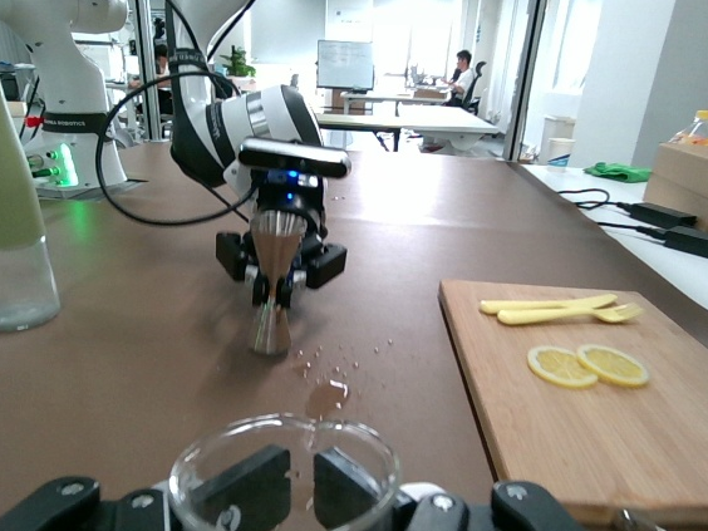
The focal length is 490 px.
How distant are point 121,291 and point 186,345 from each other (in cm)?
15.5

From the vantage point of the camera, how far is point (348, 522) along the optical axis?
0.106 meters

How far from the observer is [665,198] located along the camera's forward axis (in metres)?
1.050

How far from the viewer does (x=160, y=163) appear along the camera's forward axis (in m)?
1.266

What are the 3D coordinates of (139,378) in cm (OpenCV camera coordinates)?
(-18.1, 9.6, 40.1)

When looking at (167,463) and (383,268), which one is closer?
(167,463)

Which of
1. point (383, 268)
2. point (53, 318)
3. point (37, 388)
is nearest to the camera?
point (37, 388)

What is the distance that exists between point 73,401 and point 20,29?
0.768 metres

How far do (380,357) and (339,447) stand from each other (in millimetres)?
318

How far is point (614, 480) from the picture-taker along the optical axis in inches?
11.96

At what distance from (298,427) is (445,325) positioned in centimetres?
38.9

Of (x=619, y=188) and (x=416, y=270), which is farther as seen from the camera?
(x=619, y=188)

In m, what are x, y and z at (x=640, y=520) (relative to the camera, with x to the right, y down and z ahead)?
(0.169, 0.150, 0.284)

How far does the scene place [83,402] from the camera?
369 millimetres

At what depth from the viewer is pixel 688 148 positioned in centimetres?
103.8

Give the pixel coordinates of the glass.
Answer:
(284, 500)

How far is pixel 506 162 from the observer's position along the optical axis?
61.00 inches

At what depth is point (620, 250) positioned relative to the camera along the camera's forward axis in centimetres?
79.6
